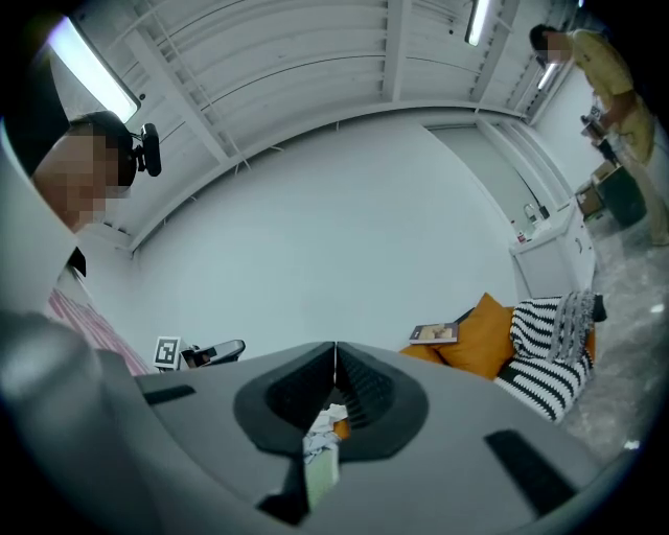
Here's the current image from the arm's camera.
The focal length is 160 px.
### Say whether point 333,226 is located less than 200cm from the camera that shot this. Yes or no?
Yes

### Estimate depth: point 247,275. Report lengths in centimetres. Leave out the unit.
98.0

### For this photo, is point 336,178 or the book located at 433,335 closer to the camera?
book located at 433,335

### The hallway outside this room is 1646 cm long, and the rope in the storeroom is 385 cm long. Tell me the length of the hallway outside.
1646 cm

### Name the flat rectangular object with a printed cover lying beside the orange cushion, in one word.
Book

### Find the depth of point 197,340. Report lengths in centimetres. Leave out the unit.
89.5

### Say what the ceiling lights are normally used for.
Lighting up the room

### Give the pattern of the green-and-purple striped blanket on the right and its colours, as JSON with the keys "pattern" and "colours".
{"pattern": "striped", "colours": ["black", "white"], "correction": "the blanket is black and white, not green and purple"}

